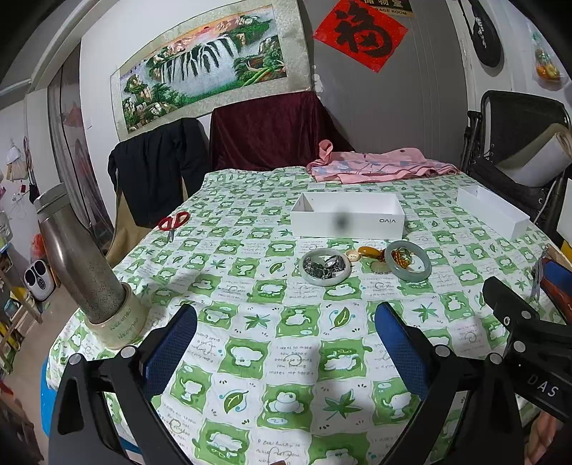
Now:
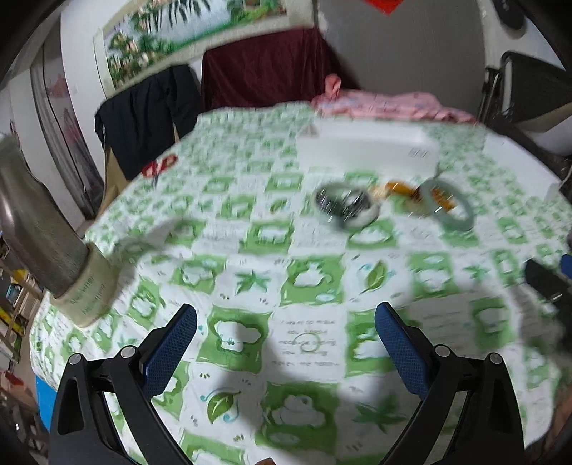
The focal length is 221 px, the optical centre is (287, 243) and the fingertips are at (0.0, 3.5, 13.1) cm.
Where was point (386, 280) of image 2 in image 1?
[349, 320]
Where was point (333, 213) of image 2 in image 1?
[315, 275]
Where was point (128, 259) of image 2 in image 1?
[159, 301]
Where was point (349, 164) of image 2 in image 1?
[332, 232]
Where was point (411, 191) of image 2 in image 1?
[378, 253]
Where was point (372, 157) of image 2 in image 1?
[351, 226]
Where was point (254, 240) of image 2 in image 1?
[258, 293]
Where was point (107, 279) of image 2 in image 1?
[140, 314]
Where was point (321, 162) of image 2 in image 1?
[310, 233]
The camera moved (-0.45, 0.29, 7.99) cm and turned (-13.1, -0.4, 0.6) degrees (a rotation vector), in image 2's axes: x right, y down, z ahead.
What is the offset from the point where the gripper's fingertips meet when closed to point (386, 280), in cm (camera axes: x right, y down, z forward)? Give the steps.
Match in image 1: (349, 320)
Lens distortion: small
With the camera's turn undone = (349, 320) rotated by (13.1, 0.4, -0.6) degrees = (348, 266)
Disparity in x = 348 − 386 = -38 px
Pixels from centre = 348 − 287 = 61 px
Depth = (focal length × move right − pixels from centre × move ahead) / disparity = (221 × (-0.45) − 61 × 7.99) / (-38) = (-99.45 − 487.39) / (-38) = -586.84 / (-38) = 15.4 cm
Right of the camera ≈ 7.6 cm
Down from the camera ≈ 2.8 cm
Offset = (right, down, depth) − fingertips = (7.6, 2.8, 15.4) − (0.0, 3.5, 13.1) = (7.6, -0.7, 2.3) cm
Would the fingertips close on that exact spot? no
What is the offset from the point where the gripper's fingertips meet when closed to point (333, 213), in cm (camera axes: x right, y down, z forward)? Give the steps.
Match in image 1: (315, 275)
Lens distortion: small
With the camera's turn undone = (315, 275) rotated by (13.1, 0.4, -0.6) degrees = (316, 224)
Disparity in x = 316 − 333 = -17 px
Pixels from centre = 316 − 287 = 29 px
Depth = (focal length × move right − pixels from centre × move ahead) / disparity = (221 × (-0.45) − 29 × 7.99) / (-17) = (-99.45 − 231.71) / (-17) = -331.16 / (-17) = 19.5 cm
Right of the camera ≈ 4.2 cm
Down from the camera ≈ -2.7 cm
Offset = (right, down, depth) − fingertips = (4.2, -2.7, 19.5) − (0.0, 3.5, 13.1) = (4.2, -6.2, 6.4) cm
Would the fingertips close on that exact spot? no
